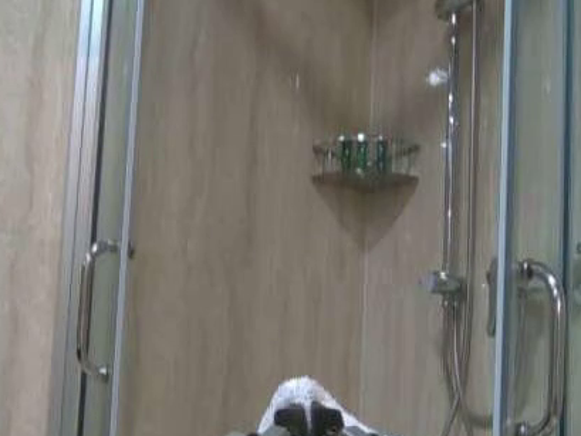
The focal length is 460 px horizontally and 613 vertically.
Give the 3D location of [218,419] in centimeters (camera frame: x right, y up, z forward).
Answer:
(-18.5, -38.3, 113.7)

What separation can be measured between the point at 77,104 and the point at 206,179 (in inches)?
12.69

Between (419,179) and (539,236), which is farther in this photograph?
(419,179)

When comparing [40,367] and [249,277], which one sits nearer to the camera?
[40,367]

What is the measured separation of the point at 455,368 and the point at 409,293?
0.699ft

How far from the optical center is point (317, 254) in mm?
1318

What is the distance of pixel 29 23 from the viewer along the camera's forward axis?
1.019 meters

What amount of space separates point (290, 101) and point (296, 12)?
0.198m

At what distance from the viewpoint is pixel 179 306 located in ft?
3.675

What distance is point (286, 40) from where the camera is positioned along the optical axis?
133.4 centimetres

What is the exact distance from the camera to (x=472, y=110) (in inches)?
43.27

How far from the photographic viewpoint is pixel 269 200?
4.147 ft

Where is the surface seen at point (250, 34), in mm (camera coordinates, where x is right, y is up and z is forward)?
(-110, 370, 1283)

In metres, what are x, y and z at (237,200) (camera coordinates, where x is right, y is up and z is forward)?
(-0.140, 0.032, 1.222)

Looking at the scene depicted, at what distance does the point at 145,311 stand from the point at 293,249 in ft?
1.377

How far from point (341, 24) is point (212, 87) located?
0.448 m

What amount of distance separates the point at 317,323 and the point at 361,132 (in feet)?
1.492

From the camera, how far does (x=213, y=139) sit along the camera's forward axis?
120.6cm

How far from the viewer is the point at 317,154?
1348mm

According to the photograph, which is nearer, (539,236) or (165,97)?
(539,236)

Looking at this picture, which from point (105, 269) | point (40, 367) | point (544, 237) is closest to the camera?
point (544, 237)

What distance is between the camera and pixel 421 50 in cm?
129.1

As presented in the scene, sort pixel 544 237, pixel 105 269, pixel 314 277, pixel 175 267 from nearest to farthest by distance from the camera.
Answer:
pixel 544 237 → pixel 105 269 → pixel 175 267 → pixel 314 277
